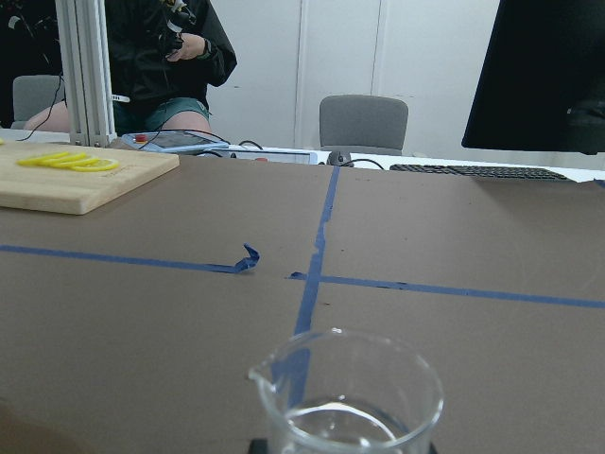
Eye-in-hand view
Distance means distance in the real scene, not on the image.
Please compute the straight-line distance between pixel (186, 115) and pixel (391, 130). 1.1 meters.
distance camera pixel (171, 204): 0.5 meters.
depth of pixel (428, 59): 2.4 meters.
